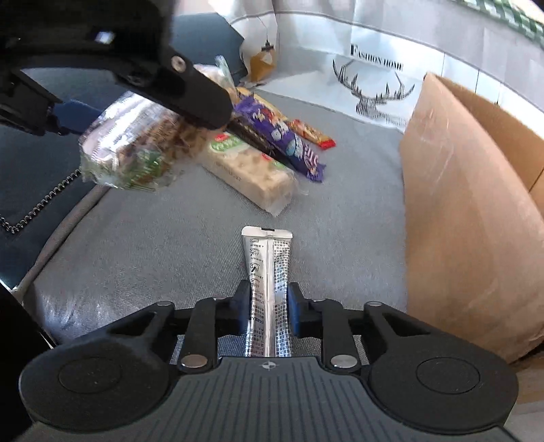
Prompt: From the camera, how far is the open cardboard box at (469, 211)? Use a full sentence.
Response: The open cardboard box at (469, 211) has a depth from the camera of 11 centimeters.

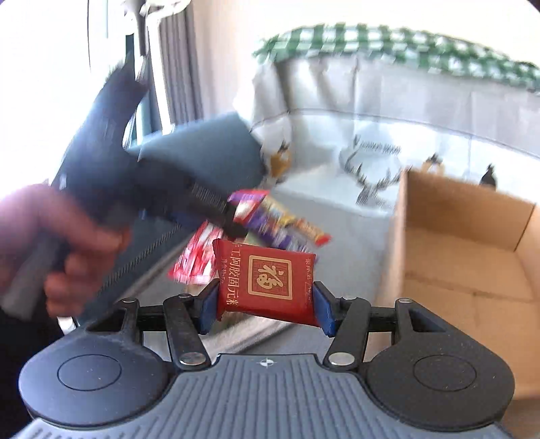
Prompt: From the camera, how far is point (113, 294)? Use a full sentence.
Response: Point (113, 294) has a depth from the camera of 30 centimeters.

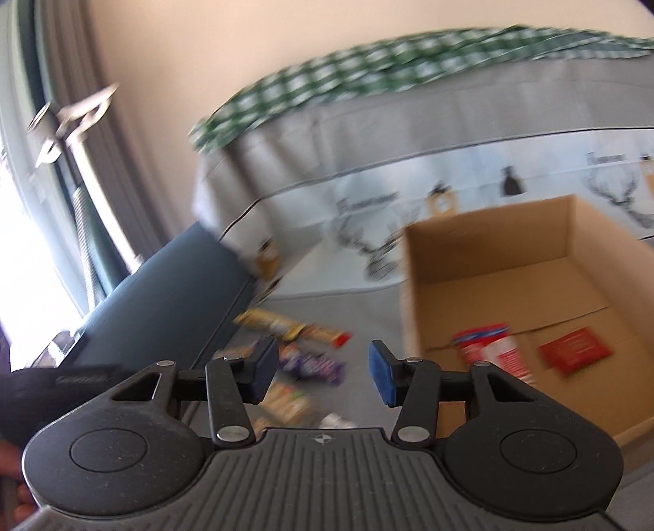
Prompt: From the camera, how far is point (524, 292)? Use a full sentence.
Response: Point (524, 292) has a depth from the camera of 35 centimeters.

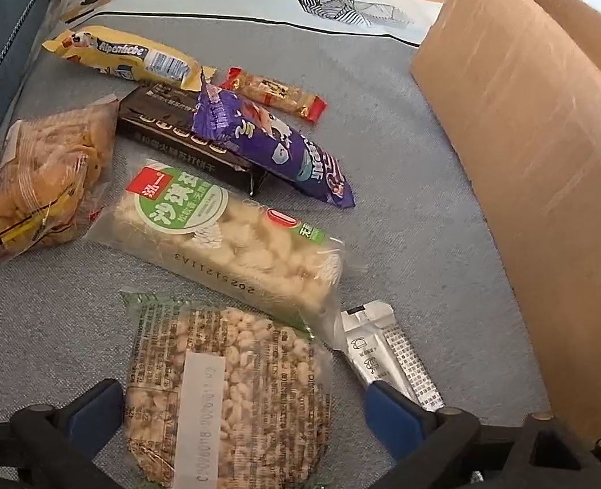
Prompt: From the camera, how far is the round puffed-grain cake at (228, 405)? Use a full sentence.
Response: The round puffed-grain cake at (228, 405) has a depth from the camera of 14 centimeters.

